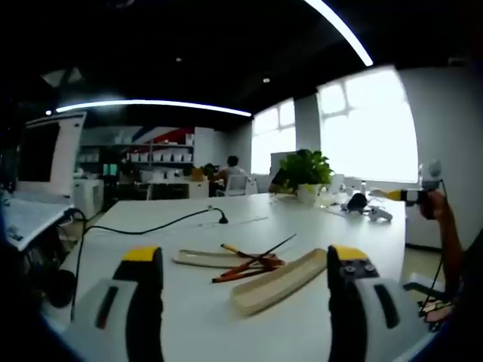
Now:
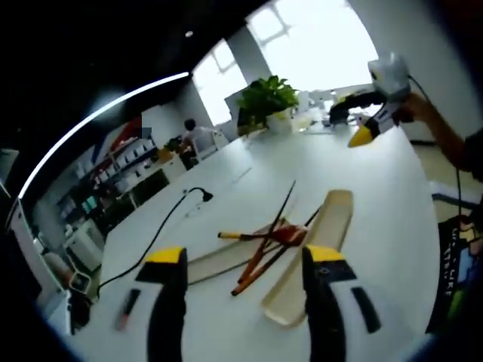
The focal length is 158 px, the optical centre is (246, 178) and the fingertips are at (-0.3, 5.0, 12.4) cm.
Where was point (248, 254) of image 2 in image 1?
[237, 263]
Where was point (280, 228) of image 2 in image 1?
[269, 258]
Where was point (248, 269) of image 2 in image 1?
[232, 271]
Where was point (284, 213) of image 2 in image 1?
[276, 251]
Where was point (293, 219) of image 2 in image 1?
[280, 257]
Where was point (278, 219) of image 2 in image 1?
[268, 252]
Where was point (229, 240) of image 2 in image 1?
[228, 251]
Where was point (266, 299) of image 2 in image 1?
[237, 290]
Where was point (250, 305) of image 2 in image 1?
[224, 291]
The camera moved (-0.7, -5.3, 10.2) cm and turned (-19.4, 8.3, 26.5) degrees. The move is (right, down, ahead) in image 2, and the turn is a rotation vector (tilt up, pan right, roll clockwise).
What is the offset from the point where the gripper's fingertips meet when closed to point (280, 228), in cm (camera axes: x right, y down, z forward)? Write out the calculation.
In image 1: (269, 258)
Lens distortion: too large to triangulate
Depth by eye ≈ 26.0 cm
Right of the camera ≈ 5.9 cm
Down from the camera ≈ 8.8 cm
Offset = (right, down, depth) - fingertips = (5.9, 8.8, 26.0) - (-0.3, 5.0, 12.4) = (6.2, 3.8, 13.6) cm
If I closed now, would that point be between the fingertips? no
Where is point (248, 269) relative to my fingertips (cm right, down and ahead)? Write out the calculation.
In image 1: (232, 271)
Lens distortion: large, but it has little effect on this depth
With the camera's turn undone = (232, 271) rotated by (19.4, -8.3, -26.5) degrees = (239, 213)
Shift in y = 213 - 269 = -56 px
Pixels from centre = 213 - 178 = 35 px
Depth = (focal length × move down - pixels from centre × move ahead) / shift = (158 × (-5.3) - 35 × 10.2) / (-56) = (-837.4 - 357) / (-56) = -1194.4 / (-56) = 21.3 cm
Right of the camera ≈ 0.4 cm
Down from the camera ≈ 14.1 cm
Offset = (right, down, depth) - fingertips = (0.4, 14.1, 21.3) - (-0.3, 5.0, 12.4) = (0.7, 9.1, 8.9) cm
If I closed now, would that point be between the fingertips? no
